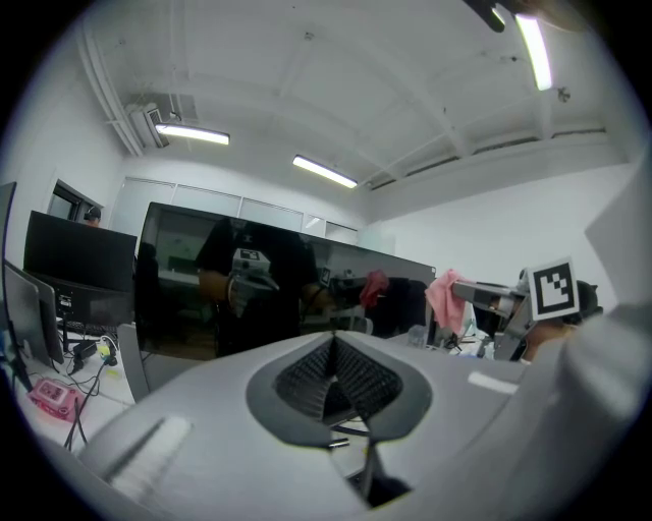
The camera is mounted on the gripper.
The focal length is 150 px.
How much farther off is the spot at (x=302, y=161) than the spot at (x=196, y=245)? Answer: 6.4 feet
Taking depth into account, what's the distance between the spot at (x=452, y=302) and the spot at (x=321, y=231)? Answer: 9.8 feet
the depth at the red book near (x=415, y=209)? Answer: I don't see the red book anywhere in the frame.
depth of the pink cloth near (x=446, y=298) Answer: 0.7 feet
